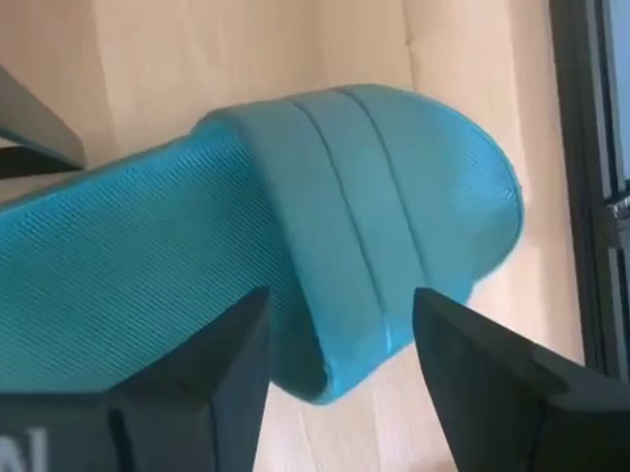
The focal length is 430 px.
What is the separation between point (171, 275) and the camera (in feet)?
0.44

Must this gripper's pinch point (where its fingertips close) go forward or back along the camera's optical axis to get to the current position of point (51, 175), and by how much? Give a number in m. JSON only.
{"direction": "forward", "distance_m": 0.034}

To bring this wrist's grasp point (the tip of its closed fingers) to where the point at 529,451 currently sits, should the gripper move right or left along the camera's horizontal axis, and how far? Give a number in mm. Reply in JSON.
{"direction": "right", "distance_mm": 25}

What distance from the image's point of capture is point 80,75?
0.478 ft

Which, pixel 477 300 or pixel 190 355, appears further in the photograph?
pixel 477 300

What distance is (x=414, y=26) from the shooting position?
0.20 metres

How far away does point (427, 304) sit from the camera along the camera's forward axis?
94 mm

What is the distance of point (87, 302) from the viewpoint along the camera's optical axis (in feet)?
0.41

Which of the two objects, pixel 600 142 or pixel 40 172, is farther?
pixel 600 142

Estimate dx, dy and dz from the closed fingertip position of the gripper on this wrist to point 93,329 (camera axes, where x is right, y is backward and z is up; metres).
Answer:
(-0.073, -0.017, -0.011)

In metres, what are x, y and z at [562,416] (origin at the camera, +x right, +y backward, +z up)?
(0.031, -0.054, -0.023)

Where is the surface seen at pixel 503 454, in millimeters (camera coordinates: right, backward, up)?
(29, -68, -34)

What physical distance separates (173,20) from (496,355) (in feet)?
0.52

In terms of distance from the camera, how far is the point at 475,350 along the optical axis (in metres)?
0.07

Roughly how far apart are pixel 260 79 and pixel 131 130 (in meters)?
0.06

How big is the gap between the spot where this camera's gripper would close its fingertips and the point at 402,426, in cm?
14.3

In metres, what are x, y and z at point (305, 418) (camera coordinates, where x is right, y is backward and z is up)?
(-0.005, -0.197, -0.085)

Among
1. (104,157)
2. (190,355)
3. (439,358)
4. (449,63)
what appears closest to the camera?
(190,355)

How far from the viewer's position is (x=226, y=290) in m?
0.14

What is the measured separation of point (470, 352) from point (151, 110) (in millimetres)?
138

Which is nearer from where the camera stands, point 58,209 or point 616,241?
point 58,209

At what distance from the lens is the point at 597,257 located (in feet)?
0.82

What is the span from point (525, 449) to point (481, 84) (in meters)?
0.20

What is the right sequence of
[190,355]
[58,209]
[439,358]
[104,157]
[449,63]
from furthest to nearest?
[449,63] > [104,157] > [58,209] > [439,358] > [190,355]

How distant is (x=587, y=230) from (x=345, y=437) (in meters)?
0.17

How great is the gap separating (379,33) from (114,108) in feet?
0.40

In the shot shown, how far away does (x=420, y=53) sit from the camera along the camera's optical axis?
0.673ft
